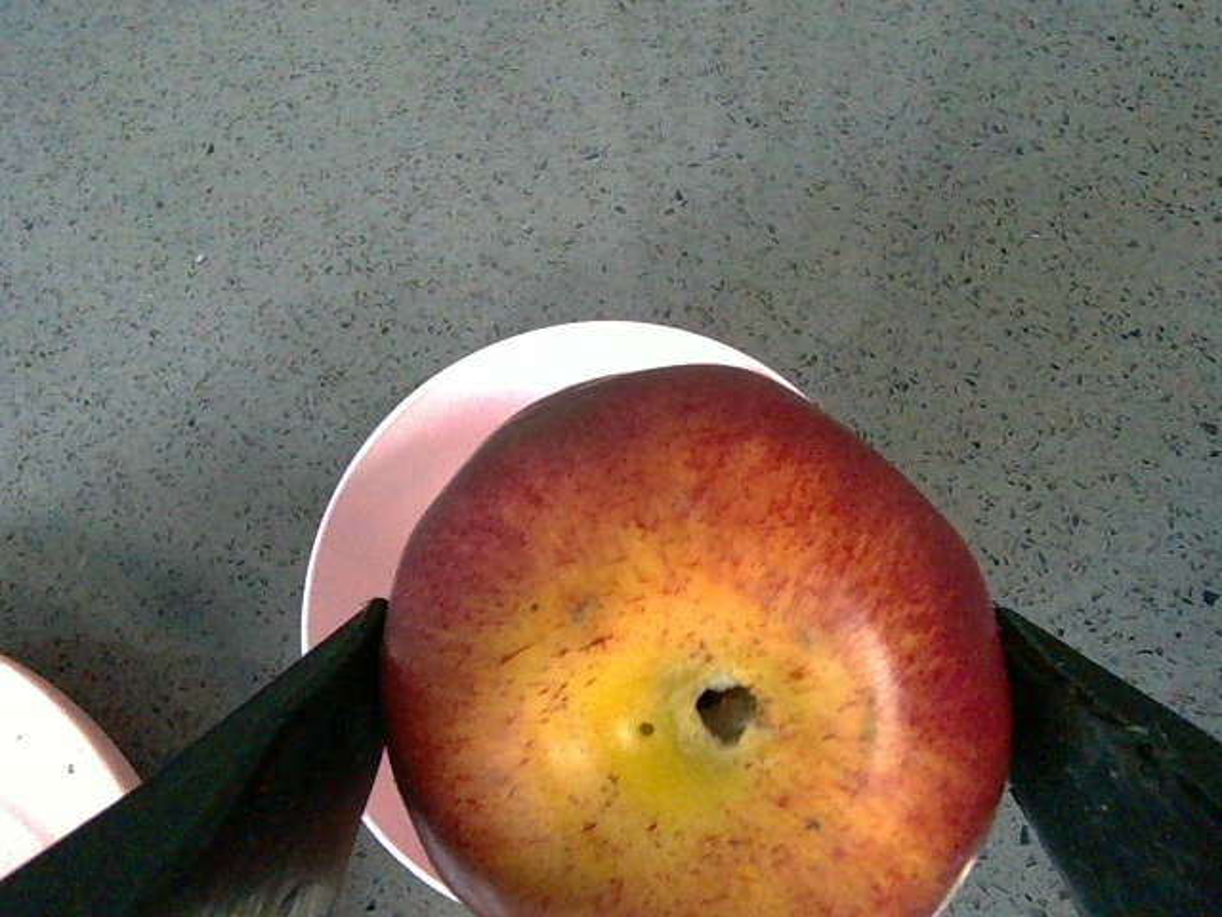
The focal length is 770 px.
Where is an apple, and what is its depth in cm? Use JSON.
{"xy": [694, 673], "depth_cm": 7.3}
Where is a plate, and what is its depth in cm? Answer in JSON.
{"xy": [430, 434], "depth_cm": 16.8}
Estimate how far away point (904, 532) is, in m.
0.078
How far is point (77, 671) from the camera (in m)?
0.200
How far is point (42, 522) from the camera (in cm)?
21.7
